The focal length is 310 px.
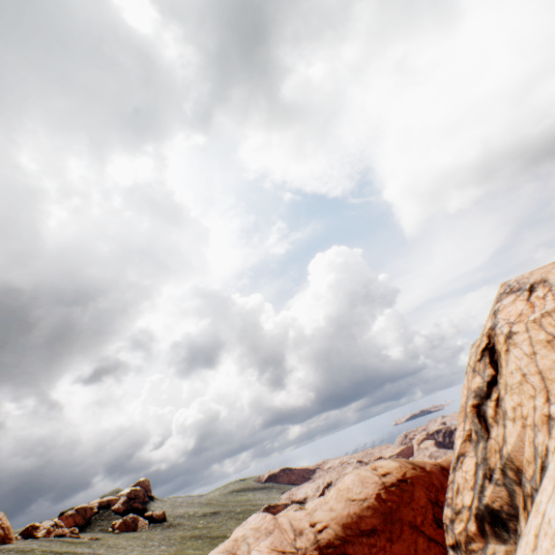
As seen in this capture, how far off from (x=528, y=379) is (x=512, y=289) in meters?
4.00

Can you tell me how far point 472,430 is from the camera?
515 inches

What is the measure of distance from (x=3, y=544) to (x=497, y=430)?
81921mm

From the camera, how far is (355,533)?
54.9 ft

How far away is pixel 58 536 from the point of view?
6022cm

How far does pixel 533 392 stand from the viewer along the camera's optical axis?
10302 millimetres

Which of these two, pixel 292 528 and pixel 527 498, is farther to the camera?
pixel 292 528

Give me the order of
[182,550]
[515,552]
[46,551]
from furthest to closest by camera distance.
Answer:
[182,550], [46,551], [515,552]

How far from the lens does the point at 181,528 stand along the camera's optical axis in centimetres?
7615

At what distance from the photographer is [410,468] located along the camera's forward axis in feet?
64.0

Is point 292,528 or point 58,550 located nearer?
point 292,528

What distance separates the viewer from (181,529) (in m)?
75.4

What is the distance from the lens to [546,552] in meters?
7.77

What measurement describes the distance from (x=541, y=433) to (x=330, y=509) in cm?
1413

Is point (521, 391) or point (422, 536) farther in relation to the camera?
point (422, 536)

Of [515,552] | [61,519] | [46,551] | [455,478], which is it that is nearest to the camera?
[515,552]

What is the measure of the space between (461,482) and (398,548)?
6.65 metres

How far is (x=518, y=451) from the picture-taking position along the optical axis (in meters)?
10.6

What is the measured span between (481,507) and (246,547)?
545 inches

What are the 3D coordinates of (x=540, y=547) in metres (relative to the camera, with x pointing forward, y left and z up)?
(8.13, -6.75, -6.97)

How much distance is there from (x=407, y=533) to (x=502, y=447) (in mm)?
9513

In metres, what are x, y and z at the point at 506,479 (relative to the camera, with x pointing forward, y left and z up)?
(10.80, -7.78, -6.92)

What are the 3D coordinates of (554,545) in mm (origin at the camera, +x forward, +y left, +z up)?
(7493, -6529, -6370)
